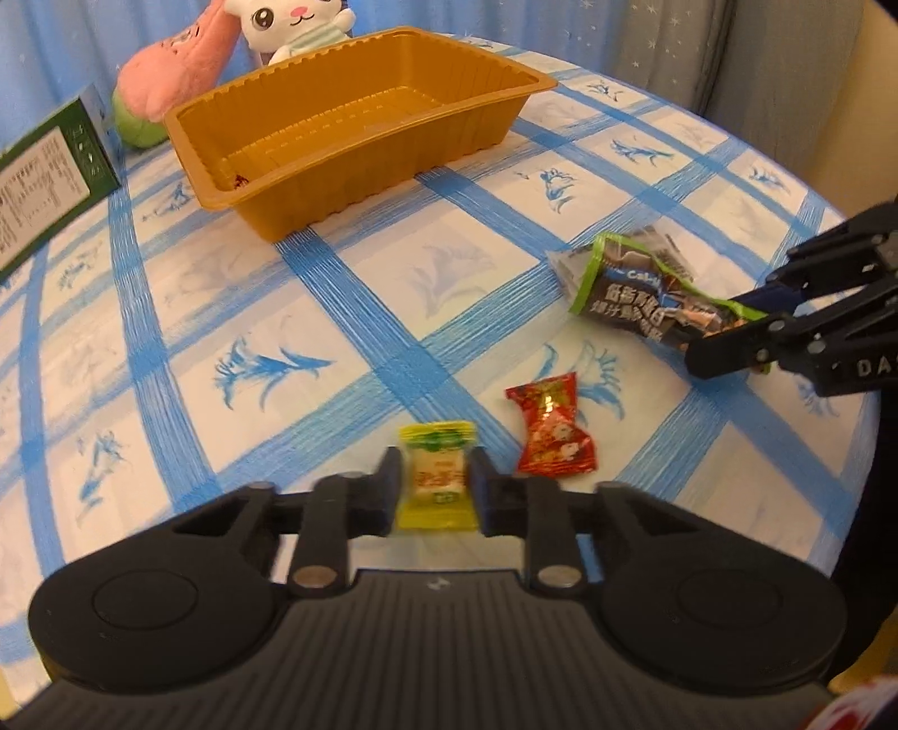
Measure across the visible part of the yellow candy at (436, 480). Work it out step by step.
True span ≈ 4.3 cm
Endpoints: (436, 421), (436, 530)
Span in pixels = 530 − 421 = 109 px
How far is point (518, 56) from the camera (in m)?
0.464
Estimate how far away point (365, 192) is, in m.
0.273
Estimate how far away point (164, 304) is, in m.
0.234
